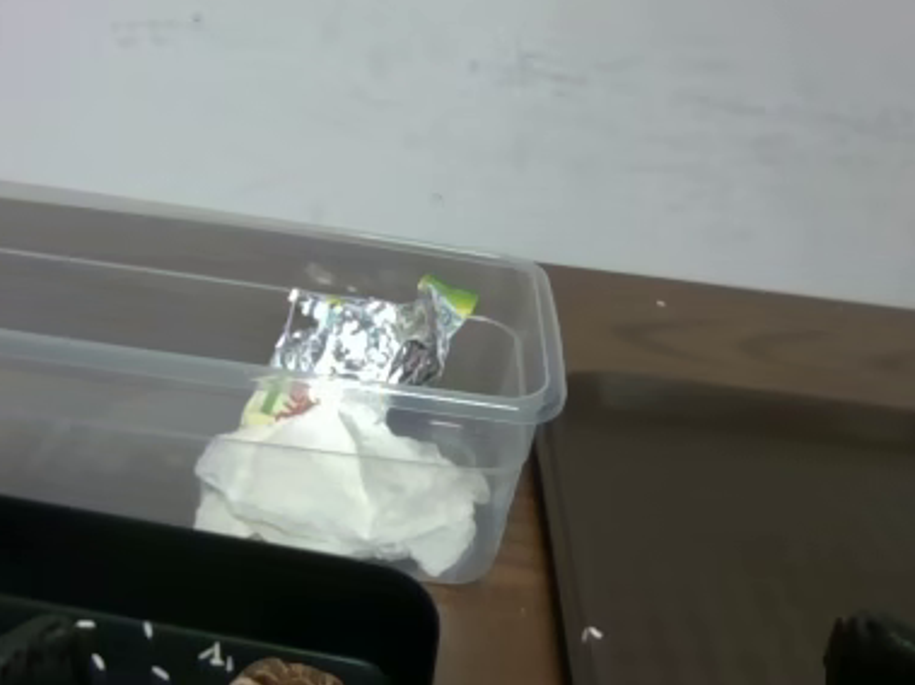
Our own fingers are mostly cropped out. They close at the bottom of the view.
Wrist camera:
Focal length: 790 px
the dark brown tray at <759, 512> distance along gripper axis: 25.1 centimetres
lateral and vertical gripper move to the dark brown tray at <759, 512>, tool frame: right: 14.9 centimetres and down: 16.1 centimetres
